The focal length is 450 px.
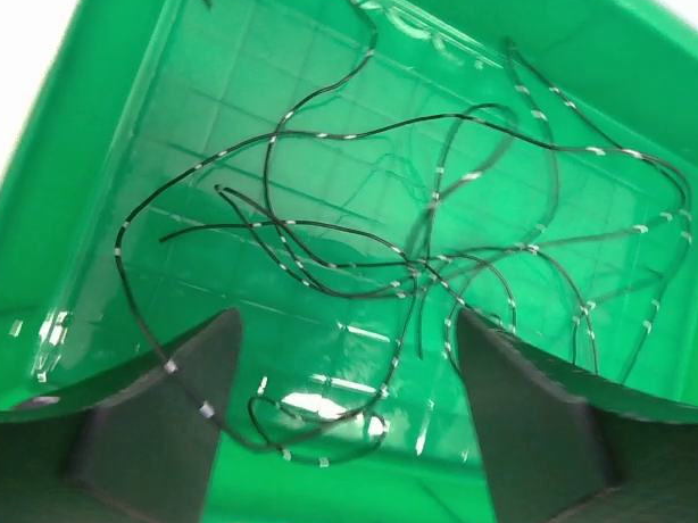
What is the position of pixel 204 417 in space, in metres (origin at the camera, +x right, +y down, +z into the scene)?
(-0.037, 0.039, 0.111)

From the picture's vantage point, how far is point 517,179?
240mm

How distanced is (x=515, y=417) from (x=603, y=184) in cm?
21.4

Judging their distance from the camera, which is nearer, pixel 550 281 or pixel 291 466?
pixel 291 466

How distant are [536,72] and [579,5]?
0.05m

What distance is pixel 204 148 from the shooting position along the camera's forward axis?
0.618 ft

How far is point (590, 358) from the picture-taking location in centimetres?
25.3

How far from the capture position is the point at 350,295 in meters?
0.21

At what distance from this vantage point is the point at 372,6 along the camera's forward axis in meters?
0.21

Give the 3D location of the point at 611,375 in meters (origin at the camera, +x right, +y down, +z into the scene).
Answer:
(0.152, 0.067, 0.258)

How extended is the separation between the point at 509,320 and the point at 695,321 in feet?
0.47

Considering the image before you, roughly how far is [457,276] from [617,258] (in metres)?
0.11

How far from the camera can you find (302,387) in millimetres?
198

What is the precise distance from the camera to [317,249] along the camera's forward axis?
0.20 metres

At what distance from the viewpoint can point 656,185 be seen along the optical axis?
0.901ft

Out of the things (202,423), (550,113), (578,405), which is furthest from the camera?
(550,113)

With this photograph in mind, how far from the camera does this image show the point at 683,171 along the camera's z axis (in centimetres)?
28.1

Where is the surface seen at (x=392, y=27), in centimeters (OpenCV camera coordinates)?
(2.0, -11.3, 21.7)

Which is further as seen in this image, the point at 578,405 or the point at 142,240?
the point at 142,240

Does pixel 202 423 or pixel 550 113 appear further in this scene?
pixel 550 113

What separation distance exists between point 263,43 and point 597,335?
9.27 inches

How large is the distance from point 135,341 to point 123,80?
3.96 inches

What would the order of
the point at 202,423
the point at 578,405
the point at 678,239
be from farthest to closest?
the point at 678,239 > the point at 202,423 > the point at 578,405
